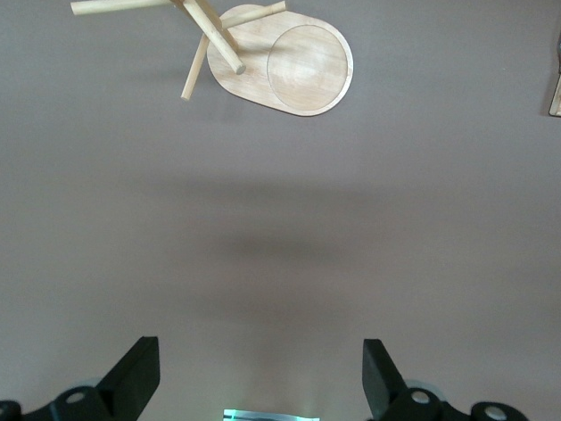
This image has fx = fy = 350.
If I'm looking through this camera, how far away is pixel (153, 397)? (in centimetres) No need to be exact. Don't use digits. sixty-nine centimetres
Pixel (401, 399) or pixel (456, 73), which one's closer? pixel (401, 399)
Next: pixel (537, 379) or pixel (103, 150), which is closer to the camera? pixel (103, 150)
Is pixel (332, 293) in excess of 100 centimetres from the lens? True or false? false
depth from camera for pixel (65, 293)
(in centimetres) No need to be exact. Don't use digits. sixty-three centimetres
distance from pixel (103, 150) to pixel (456, 73)? (in centimetres) No need to be exact. Don't use digits. fifty-six centimetres
Any idea how far pixel (401, 399) is from pixel (65, 293)? (in centimetres) No need to be exact. Don't use digits. sixty-nine centimetres
